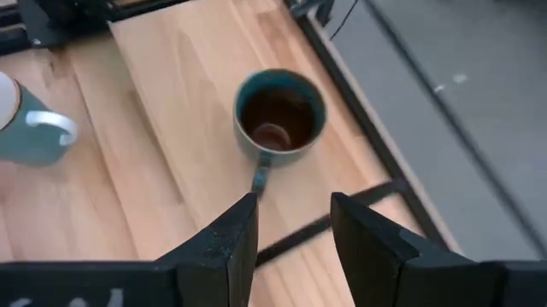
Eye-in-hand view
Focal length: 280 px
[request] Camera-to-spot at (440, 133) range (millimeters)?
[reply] 1497
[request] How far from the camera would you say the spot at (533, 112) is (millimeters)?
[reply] 1618
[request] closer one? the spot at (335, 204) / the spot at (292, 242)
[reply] spot at (335, 204)
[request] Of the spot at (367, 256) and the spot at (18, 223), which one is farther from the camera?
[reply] spot at (18, 223)
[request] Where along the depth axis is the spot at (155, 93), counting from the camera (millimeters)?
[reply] 401
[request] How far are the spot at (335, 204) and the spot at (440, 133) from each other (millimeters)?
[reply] 1660
